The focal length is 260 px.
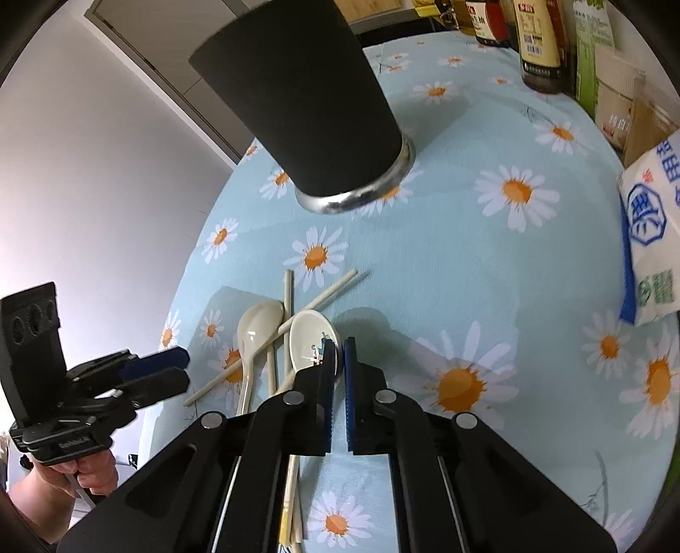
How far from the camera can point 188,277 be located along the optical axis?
0.274m

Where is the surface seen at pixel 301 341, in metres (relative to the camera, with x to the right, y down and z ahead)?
(-0.020, 0.033, 0.142)

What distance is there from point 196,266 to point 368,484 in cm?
28.0

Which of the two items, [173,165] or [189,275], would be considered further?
[173,165]

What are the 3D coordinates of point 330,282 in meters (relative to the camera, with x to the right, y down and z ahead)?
(-0.004, 0.001, 0.176)

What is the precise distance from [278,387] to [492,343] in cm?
13.0

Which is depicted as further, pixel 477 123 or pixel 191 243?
pixel 191 243

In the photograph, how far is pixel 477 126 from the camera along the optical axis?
0.179 meters

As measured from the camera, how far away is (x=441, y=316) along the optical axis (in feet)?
0.431

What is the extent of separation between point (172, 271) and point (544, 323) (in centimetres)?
152.7

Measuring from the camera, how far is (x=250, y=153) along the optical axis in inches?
14.19

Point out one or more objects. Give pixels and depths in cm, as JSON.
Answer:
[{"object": "painted spoon", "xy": [308, 336], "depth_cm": 13.9}, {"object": "tall black utensil holder", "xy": [306, 102], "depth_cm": 12.8}, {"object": "plain cream spoon", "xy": [255, 323], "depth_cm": 16.7}]

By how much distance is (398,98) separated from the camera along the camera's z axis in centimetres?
25.4

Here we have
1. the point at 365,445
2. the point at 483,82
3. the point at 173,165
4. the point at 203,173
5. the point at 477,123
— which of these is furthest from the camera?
the point at 203,173

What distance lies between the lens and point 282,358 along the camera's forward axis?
0.165 m

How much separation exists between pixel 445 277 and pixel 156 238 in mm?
1449

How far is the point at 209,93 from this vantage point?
1.019m

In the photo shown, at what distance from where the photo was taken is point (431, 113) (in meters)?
0.213
